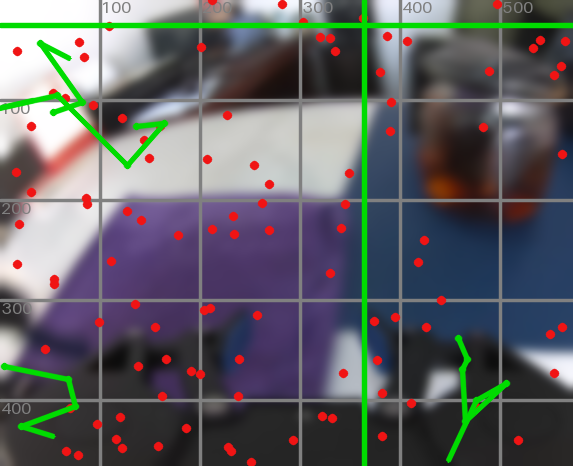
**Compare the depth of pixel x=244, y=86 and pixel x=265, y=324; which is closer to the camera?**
pixel x=265, y=324

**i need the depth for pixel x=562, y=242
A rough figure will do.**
18 cm

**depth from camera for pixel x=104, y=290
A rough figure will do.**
28 cm

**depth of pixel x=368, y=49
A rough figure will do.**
134 cm

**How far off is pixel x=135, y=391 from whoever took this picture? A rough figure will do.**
5 cm

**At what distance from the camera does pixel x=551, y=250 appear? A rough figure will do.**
18 cm

